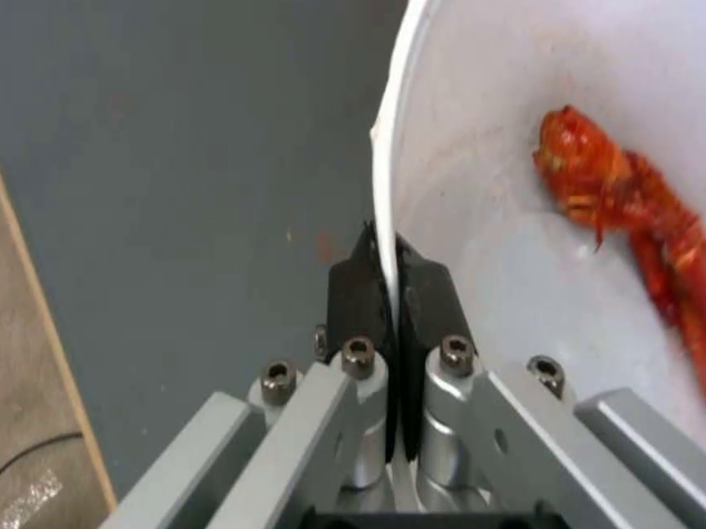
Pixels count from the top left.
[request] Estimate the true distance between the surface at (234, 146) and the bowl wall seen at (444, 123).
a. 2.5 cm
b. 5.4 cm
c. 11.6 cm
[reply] c
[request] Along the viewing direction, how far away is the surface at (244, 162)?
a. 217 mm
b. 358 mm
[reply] a
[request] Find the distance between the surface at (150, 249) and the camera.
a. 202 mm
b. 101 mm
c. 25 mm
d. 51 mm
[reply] a
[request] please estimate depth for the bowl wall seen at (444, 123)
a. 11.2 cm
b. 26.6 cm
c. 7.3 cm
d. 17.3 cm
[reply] d
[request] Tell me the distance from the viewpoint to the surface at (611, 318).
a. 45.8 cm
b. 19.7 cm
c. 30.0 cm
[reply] b
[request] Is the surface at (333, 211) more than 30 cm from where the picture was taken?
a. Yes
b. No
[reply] b
